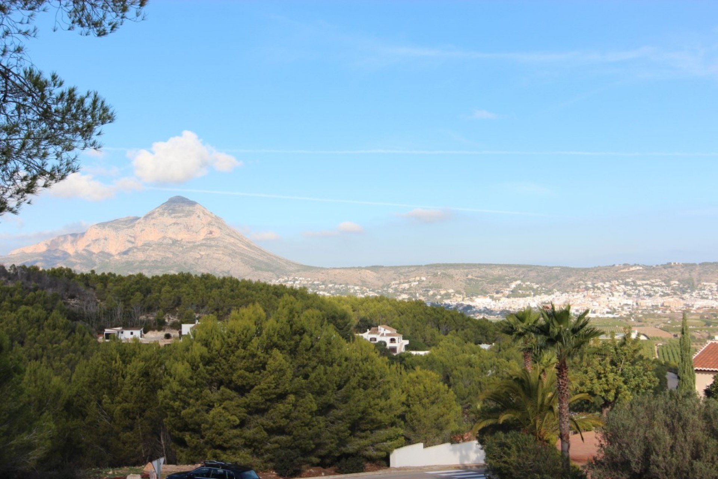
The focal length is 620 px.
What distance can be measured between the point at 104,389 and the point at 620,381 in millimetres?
24073

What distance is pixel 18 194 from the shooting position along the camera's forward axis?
415 inches

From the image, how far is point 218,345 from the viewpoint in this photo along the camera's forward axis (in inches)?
1038

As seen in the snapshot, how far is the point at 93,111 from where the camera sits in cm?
1088

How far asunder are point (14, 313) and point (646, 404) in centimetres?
5101

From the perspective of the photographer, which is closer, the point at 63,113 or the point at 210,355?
the point at 63,113

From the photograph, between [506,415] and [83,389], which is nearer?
[506,415]

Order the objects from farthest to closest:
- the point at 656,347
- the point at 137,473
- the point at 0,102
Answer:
the point at 656,347, the point at 137,473, the point at 0,102

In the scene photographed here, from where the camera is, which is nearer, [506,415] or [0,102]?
[0,102]

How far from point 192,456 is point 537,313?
1513 centimetres

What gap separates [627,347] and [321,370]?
15.1 m

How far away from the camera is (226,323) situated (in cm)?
2919

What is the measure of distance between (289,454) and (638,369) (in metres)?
17.4

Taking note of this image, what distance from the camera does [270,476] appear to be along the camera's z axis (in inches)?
963

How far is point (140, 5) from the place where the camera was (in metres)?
10.8

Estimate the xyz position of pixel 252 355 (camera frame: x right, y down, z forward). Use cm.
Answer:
(-456, 495, 2647)

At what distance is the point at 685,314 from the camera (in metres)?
30.6

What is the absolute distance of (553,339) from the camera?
1494 cm

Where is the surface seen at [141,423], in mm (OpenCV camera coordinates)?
(-9647, 8185, 27516)

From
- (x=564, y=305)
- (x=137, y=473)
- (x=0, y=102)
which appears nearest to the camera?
(x=0, y=102)

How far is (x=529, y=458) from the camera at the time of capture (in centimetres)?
1441

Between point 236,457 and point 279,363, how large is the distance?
421 cm

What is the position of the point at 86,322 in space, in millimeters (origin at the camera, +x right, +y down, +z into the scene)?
(-31172, 9508, 70750)
